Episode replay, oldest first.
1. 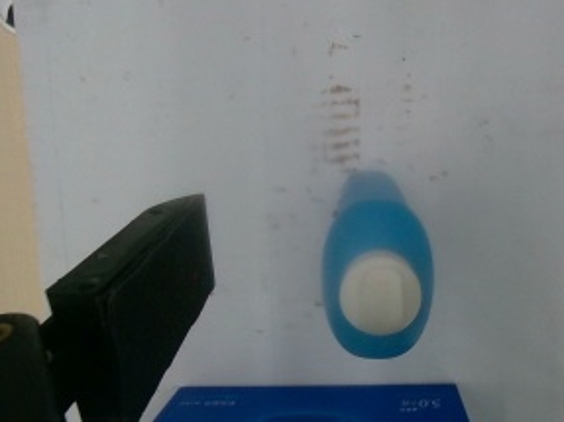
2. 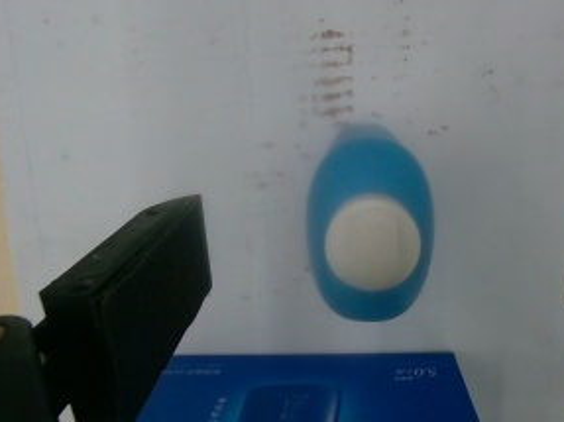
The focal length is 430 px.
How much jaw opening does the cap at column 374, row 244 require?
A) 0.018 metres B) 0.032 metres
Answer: B)
